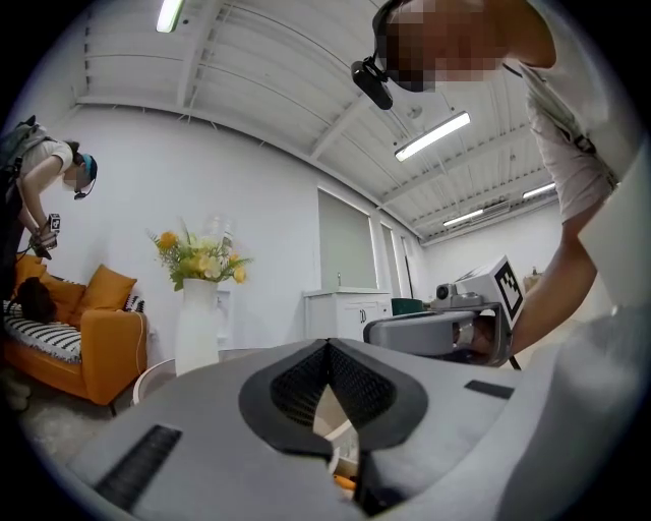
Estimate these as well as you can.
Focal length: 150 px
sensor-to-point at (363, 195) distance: 10.4 ft
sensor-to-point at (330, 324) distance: 4.2 ft
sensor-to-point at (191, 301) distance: 0.8 ft
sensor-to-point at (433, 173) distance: 7.7 ft
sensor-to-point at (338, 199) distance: 8.8 ft
